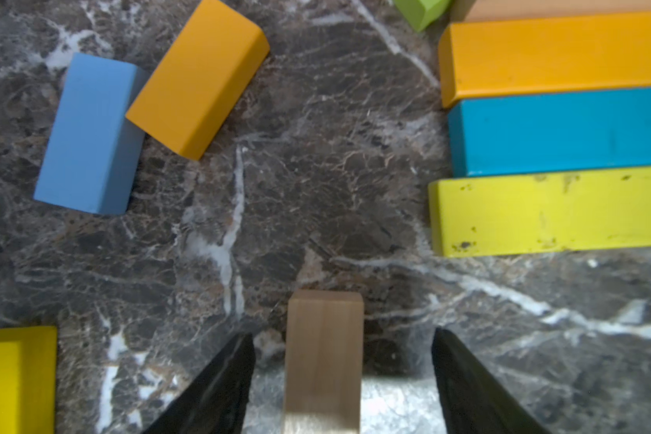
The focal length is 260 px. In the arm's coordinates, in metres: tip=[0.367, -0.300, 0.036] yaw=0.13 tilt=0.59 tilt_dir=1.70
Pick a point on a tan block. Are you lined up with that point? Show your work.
Tan block: pixel (323, 363)
Spot straight below the gripper: (339, 338)
Error right in the picture ≈ -0.006 m
Error up in the picture ≈ -0.009 m
Picture right, in the arm's axes = (cos(yaw), sin(yaw)) = (cos(0.13), sin(0.13)) = (0.992, 0.130)
Picture up, in the arm's axes = (-sin(yaw), cos(yaw)) = (-0.130, 0.992)
Move = error right * picture right + error up * picture up = -0.006 * (0.992, 0.130) + (-0.009) * (-0.130, 0.992) = (-0.005, -0.010) m
Target = tip + move = (0.367, -0.300) + (-0.005, -0.010) = (0.362, -0.310) m
Length of the move = sqrt((-0.005)^2 + (-0.010)^2) = 0.011 m
Lined up (within 0.02 m)? 0.011 < 0.02, so yes
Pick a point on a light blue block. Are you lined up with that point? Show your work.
Light blue block: pixel (89, 137)
Spot straight below the gripper: (339, 338)
Error right in the picture ≈ -0.102 m
Error up in the picture ≈ 0.073 m
Picture right, in the arm's axes = (cos(yaw), sin(yaw)) = (cos(0.13), sin(0.13)) = (0.992, 0.130)
Picture up, in the arm's axes = (-sin(yaw), cos(yaw)) = (-0.130, 0.992)
Move = error right * picture right + error up * picture up = -0.102 * (0.992, 0.130) + 0.073 * (-0.130, 0.992) = (-0.111, 0.059) m
Target = tip + move = (0.367, -0.300) + (-0.111, 0.059) = (0.256, -0.241) m
Length of the move = sqrt((-0.111)^2 + 0.059^2) = 0.126 m
Lined up (within 0.02 m)? 0.126 >= 0.02, so no
